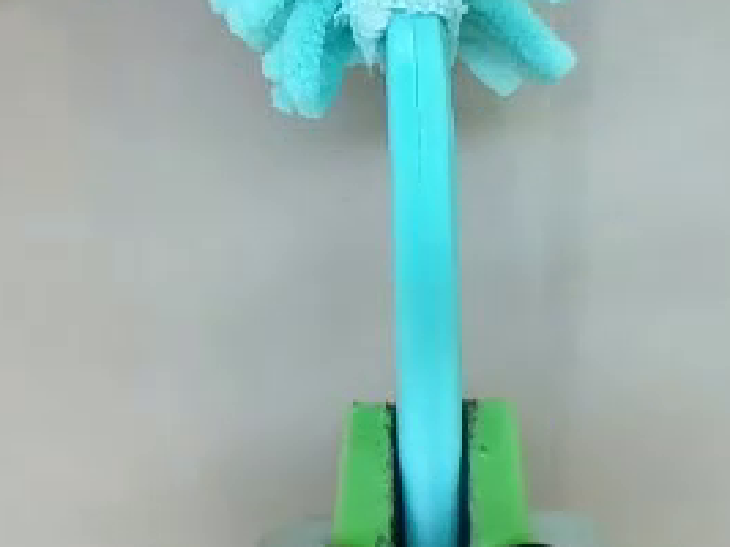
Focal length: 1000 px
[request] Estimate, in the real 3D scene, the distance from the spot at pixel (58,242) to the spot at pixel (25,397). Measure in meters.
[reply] That's roughly 0.05 m.
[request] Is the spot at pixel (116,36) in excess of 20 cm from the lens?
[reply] yes
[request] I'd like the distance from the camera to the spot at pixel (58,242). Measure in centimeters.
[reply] It's about 29 cm away.
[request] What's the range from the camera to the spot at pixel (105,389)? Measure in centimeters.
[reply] About 29 cm.
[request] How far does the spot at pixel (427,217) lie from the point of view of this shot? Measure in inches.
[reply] Depth: 5 in.
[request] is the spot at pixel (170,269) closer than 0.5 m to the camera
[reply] yes
